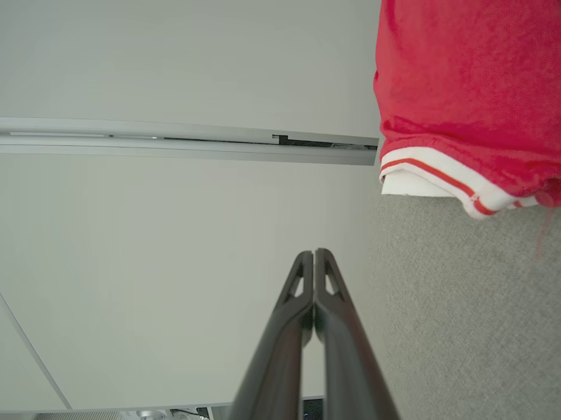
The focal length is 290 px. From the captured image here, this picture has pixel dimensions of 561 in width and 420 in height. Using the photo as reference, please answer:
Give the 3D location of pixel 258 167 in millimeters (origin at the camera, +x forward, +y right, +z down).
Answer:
(537, -41, -79)

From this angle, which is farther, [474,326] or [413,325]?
[413,325]

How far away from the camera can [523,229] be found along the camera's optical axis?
0.484 feet

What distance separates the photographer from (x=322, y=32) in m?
0.422

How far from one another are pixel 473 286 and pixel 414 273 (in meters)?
0.087

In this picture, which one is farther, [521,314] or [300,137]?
[300,137]

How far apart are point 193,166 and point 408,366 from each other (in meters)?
0.459

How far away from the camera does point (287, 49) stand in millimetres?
440

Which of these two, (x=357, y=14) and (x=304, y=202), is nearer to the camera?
(x=357, y=14)

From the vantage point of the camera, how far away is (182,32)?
44.7cm

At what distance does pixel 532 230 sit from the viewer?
0.465ft

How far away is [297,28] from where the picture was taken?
1.391 ft

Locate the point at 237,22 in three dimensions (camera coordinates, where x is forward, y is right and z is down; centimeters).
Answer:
(43.1, -6.4, -28.2)

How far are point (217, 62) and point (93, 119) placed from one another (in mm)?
241

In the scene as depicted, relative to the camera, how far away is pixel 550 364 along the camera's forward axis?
0.124 m

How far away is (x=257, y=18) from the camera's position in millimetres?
425

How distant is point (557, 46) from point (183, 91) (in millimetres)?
488
